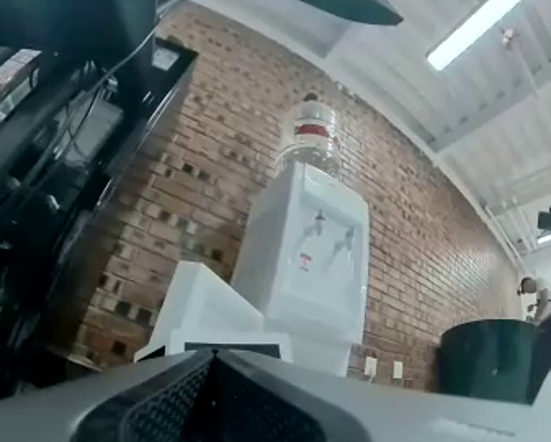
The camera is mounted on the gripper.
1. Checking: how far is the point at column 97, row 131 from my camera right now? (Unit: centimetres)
38.8 cm
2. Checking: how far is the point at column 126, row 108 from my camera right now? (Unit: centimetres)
44.2 cm
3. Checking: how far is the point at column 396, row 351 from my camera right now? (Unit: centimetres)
123.9 cm
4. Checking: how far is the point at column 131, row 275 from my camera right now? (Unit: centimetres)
67.9 cm
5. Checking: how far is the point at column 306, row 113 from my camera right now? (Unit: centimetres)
94.3 cm
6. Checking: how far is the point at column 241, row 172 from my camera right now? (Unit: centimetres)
107.1 cm
